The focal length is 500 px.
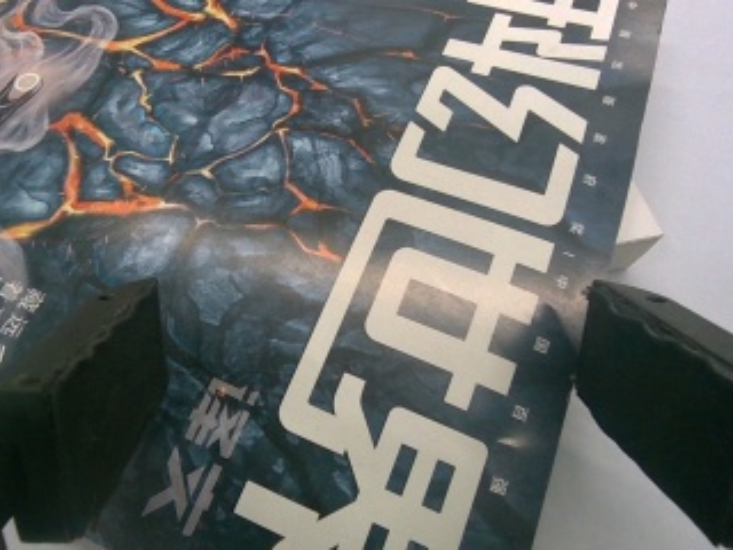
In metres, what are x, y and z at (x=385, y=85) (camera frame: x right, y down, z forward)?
(0.005, -0.046, 0.122)

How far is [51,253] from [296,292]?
5.3 cm

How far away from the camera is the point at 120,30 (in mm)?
141

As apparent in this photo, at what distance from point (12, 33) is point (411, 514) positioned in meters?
0.174

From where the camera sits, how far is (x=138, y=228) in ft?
0.334

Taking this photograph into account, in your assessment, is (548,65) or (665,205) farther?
(665,205)

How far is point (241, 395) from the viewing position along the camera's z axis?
8.8cm

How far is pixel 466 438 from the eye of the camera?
0.278ft

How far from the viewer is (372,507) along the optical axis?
0.264ft

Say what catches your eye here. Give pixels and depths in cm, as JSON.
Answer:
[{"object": "cover", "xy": [301, 264], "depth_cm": 9.8}]

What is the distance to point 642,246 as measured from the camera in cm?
11.7

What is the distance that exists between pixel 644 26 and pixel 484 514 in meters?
0.122

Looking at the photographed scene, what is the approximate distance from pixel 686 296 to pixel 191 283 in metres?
0.121

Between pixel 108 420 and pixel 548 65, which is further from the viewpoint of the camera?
pixel 548 65

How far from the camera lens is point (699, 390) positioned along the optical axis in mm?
67

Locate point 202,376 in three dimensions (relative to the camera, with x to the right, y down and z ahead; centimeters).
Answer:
(-3.0, 1.9, 8.9)

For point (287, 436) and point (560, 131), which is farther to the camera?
point (560, 131)

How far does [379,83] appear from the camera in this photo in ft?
0.403
